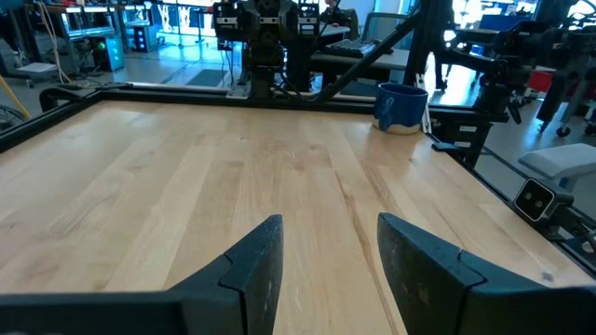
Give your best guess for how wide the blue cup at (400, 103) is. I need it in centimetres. roughly 9.9 centimetres
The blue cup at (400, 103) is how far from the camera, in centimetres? roughly 59.8 centimetres
